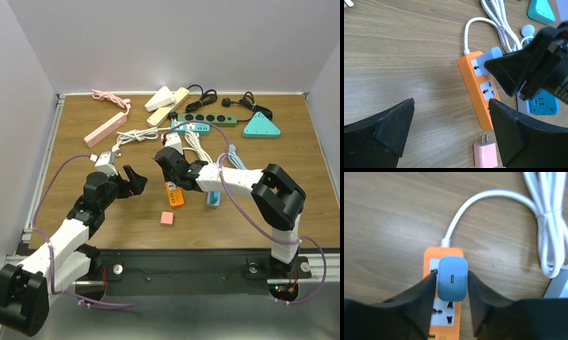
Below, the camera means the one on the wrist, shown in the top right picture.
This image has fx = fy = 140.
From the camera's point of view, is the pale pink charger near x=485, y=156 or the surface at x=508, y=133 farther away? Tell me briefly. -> Looks like the pale pink charger near x=485, y=156.
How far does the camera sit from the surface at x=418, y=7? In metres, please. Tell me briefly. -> 0.256 m.
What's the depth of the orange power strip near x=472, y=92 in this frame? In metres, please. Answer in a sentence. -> I'd estimate 0.271 m.
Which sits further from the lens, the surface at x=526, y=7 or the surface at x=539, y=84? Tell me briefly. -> Probably the surface at x=526, y=7.
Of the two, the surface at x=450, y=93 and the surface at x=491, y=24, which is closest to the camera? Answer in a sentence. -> I'd say the surface at x=450, y=93.
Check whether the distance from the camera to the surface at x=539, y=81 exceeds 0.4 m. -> No.
